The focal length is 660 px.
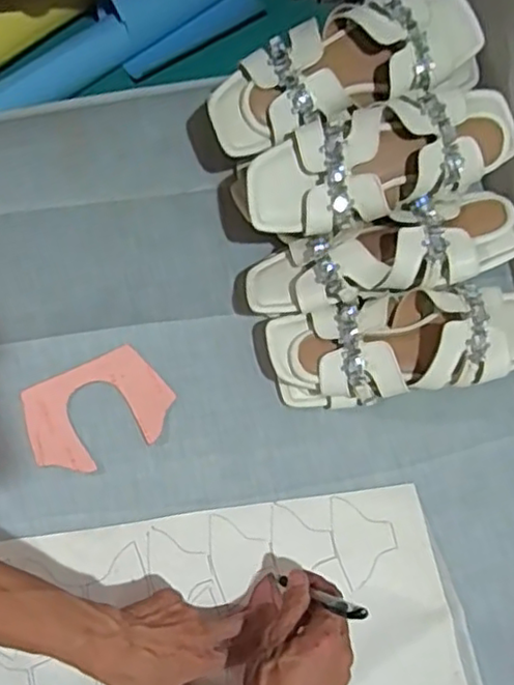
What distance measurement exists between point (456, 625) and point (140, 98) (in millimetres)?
654

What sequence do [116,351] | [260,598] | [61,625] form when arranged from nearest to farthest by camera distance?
1. [61,625]
2. [260,598]
3. [116,351]

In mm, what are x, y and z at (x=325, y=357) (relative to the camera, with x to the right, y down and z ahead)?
(61, 18, 629)

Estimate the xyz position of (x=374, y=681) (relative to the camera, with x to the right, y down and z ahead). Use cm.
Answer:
(11.2, 31.9, 58.6)

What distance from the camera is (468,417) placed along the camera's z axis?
27.25 inches

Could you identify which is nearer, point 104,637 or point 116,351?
point 104,637

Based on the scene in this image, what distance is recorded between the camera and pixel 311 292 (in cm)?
63.9

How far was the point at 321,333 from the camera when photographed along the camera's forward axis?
64.6 centimetres

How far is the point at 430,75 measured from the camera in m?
0.696

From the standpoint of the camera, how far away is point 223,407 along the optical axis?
0.675 metres

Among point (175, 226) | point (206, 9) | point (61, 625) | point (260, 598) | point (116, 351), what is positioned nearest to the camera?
point (61, 625)

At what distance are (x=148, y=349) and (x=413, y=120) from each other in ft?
1.063

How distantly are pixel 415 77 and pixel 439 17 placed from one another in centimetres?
6.9

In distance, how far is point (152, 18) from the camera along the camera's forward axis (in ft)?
3.252

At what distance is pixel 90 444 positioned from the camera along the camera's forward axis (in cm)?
64.1

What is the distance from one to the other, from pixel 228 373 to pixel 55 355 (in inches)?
7.08

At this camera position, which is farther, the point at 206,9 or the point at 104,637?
the point at 206,9

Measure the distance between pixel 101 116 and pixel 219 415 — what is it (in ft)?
1.193

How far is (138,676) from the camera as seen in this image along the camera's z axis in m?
0.470

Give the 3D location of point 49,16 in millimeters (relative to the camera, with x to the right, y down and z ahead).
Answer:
(-284, -426, 956)

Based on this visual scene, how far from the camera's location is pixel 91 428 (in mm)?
645

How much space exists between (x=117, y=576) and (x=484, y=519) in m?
0.363
